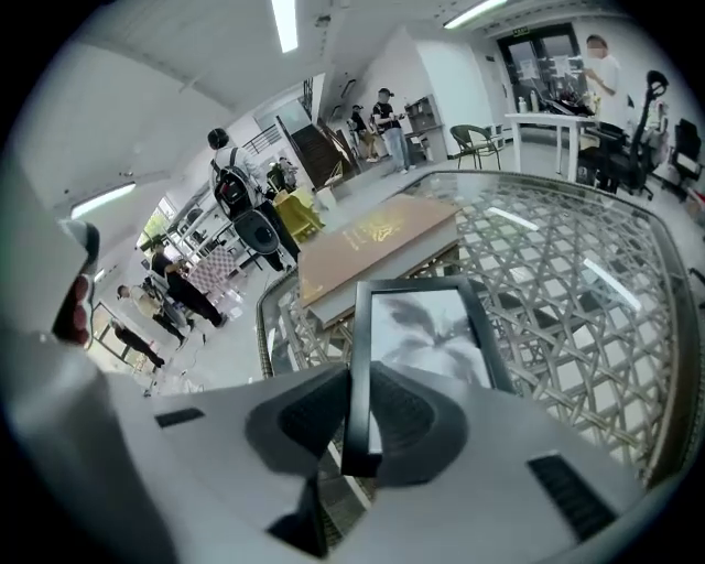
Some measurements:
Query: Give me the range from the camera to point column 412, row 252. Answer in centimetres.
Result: 18.5
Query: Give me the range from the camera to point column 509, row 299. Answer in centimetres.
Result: 13.3
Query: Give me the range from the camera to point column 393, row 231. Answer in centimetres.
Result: 19.3
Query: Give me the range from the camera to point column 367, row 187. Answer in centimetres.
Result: 320.5
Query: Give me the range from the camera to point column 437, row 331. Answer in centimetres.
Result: 11.6
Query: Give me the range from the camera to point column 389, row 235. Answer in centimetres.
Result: 19.2
